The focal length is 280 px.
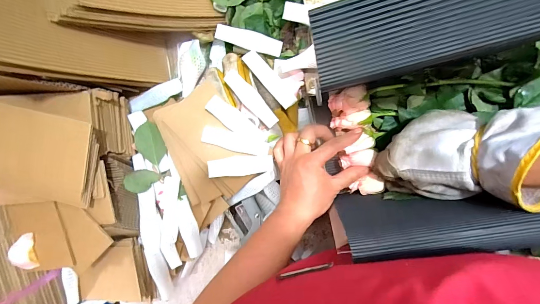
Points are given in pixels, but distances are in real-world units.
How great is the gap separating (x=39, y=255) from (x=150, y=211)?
152mm

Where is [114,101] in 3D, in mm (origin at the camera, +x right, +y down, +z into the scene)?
(-208, -68, 378)

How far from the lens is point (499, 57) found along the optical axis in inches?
13.11

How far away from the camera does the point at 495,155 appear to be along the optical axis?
232 millimetres

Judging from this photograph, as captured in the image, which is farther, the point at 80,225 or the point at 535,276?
the point at 80,225

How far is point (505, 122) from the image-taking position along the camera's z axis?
23.9 centimetres

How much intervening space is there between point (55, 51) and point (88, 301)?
38.0 cm

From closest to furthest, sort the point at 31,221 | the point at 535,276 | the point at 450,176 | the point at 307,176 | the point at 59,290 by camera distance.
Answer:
the point at 535,276 → the point at 450,176 → the point at 307,176 → the point at 31,221 → the point at 59,290

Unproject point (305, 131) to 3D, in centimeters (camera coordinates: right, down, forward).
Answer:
(4.6, -2.7, 36.3)

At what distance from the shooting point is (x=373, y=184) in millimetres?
356

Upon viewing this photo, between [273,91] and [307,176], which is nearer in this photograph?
[307,176]

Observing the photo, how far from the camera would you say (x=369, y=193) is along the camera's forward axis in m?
0.359

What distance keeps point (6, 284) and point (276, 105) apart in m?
0.426

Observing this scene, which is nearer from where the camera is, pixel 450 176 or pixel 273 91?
pixel 450 176

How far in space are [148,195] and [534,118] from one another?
43.5 cm

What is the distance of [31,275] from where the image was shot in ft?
1.314

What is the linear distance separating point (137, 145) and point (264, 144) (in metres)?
0.178

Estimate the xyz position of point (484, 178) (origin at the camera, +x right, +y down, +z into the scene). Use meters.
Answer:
(0.187, 0.023, 0.247)

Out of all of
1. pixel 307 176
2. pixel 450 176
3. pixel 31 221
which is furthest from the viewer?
pixel 31 221

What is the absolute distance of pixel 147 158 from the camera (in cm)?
40.0

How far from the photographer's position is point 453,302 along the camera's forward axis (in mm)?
143

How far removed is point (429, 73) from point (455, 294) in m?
0.263

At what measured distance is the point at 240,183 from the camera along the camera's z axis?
1.294ft
